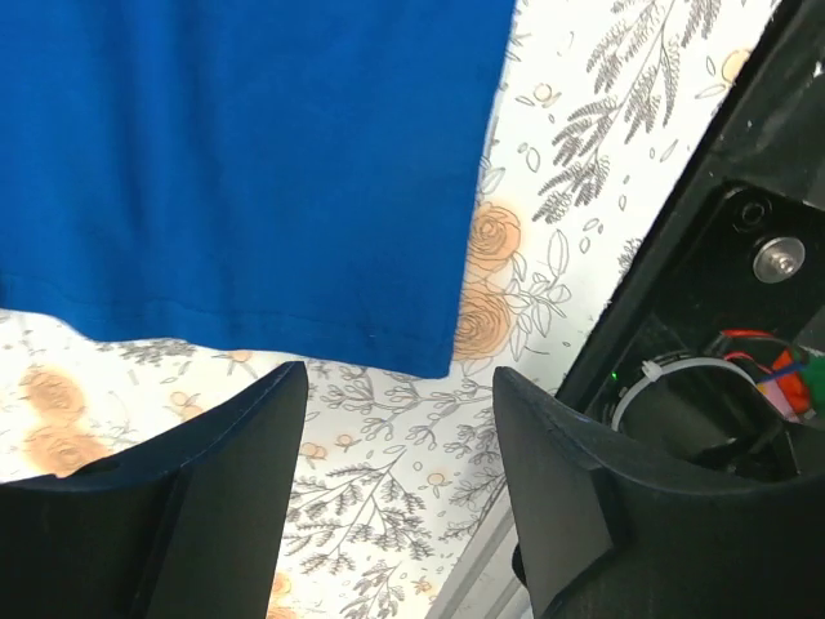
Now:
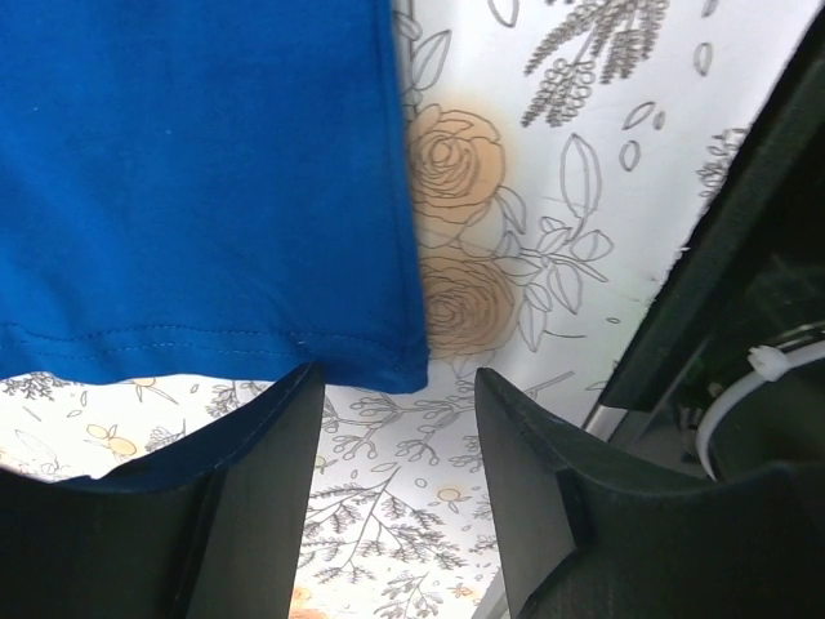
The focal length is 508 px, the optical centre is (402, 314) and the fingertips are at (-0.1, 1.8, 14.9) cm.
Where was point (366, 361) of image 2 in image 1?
[412, 353]
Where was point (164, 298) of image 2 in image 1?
[291, 292]
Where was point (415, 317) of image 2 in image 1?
[451, 325]
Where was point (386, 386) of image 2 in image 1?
[422, 372]
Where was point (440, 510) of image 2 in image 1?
[425, 494]
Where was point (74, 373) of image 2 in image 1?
[205, 339]
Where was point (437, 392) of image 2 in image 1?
[448, 386]
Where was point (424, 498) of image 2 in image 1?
[417, 481]
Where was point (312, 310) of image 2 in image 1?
[386, 313]
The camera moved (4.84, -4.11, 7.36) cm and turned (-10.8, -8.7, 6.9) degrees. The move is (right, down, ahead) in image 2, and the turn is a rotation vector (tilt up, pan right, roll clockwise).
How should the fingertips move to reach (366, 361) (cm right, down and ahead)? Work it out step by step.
Match in image 1: (412, 353)
Lens distortion: small
Corrected for the turn = (412, 353) rotated by (10.8, 8.7, -6.9) degrees = (489, 251)
Disparity in x = 489 − 366 = 123 px
Pixels from centre = 489 − 402 = 87 px
Depth = (focal length × move right − pixels from centre × move ahead) ÷ disparity = (508 × 4.84 − 87 × 7.36) ÷ 123 = (2458.72 − 640.32) ÷ 123 = 1818.4 ÷ 123 = 14.8 cm
Right of the camera = (x − centre x) × depth ÷ focal length = (366 − 402) × 14.8 ÷ 508 = -1.0 cm
Down from the camera = (y − centre y) × depth ÷ focal length = (361 − 314) × 14.8 ÷ 508 = 1.4 cm
From the fingertips = (right, down, depth) − fingertips = (-1.0, 1.4, 14.8) − (-0.1, 1.8, 14.9) = (-0.9, -0.4, -0.1) cm
Between the fingers? yes
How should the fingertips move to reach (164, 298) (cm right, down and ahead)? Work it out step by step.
Match in image 1: (291, 292)
Lens distortion: small
Corrected for the turn = (291, 292) rotated by (10.8, 8.7, -6.9) degrees = (361, 205)
Disparity in x = 361 − 164 = 197 px
Pixels from centre = 361 − 402 = -41 px
Depth = (focal length × move right − pixels from centre × move ahead) ÷ disparity = (508 × 4.84 − (-41) × 7.36) ÷ 197 = (2458.72 − (-301.76)) ÷ 197 = 2760.48 ÷ 197 = 14.0 cm
Right of the camera = (x − centre x) × depth ÷ focal length = (164 − 402) × 14.0 ÷ 508 = -6.6 cm
Down from the camera = (y − centre y) × depth ÷ focal length = (298 − 314) × 14.0 ÷ 508 = -0.4 cm
From the fingertips = (right, down, depth) − fingertips = (-6.6, -0.4, 14.0) − (-0.1, 1.8, 14.9) = (-6.5, -2.2, -0.9) cm
Between the fingers? no
